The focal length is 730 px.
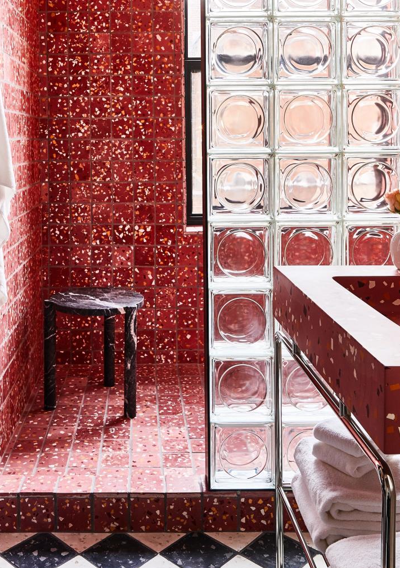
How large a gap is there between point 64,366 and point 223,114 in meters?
2.17

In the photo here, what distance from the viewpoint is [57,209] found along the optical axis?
389 centimetres

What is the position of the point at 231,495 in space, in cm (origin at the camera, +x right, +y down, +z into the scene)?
(10, 69, 242)

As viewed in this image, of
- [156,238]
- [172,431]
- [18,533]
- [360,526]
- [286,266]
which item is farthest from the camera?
[156,238]

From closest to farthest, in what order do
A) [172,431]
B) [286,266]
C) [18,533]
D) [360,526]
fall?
[360,526], [286,266], [18,533], [172,431]

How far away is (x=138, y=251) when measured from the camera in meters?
3.95

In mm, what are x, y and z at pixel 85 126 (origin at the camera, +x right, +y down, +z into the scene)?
(-612, -843, 3833)

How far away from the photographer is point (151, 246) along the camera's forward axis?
395 centimetres

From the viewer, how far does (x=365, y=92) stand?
7.29ft

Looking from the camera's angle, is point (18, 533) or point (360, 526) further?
point (18, 533)

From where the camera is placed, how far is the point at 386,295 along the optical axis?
177 cm

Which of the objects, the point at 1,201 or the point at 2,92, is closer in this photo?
the point at 1,201

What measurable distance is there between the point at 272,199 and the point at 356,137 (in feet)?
1.04

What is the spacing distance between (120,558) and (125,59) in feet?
8.32

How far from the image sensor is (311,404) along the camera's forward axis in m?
2.32

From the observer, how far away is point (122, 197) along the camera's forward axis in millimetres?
3895

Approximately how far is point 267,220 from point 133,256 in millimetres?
1772

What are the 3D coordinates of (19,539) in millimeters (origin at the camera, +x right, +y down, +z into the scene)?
(-588, 831, 2391)

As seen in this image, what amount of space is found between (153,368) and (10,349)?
1.10 m

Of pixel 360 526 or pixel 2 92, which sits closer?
pixel 360 526

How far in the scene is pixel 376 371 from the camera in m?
1.04

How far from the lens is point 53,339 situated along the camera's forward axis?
3.32m

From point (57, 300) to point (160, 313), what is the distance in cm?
84
